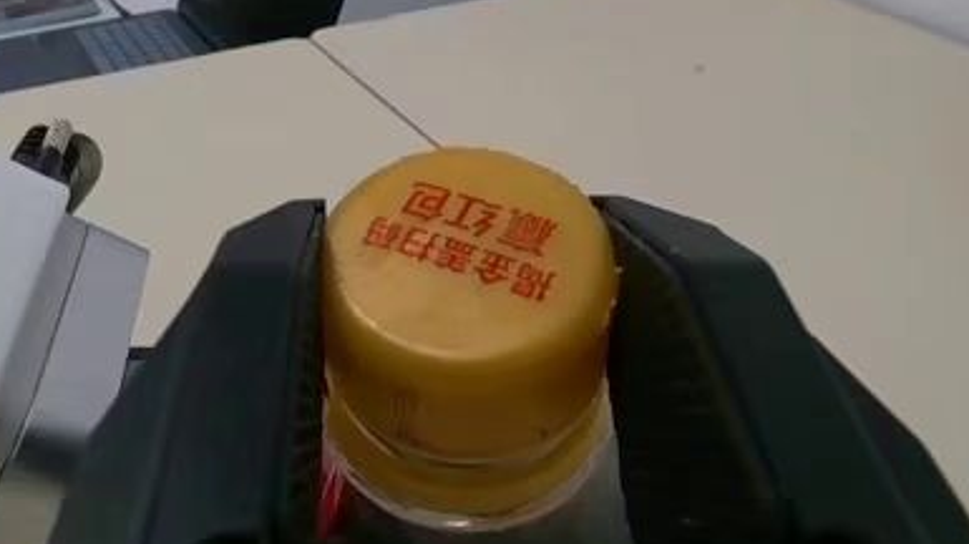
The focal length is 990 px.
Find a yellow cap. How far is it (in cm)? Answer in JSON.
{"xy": [471, 280], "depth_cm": 8.4}
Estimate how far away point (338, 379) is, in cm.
8.8
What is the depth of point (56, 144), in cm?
13.1
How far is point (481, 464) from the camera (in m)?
0.087
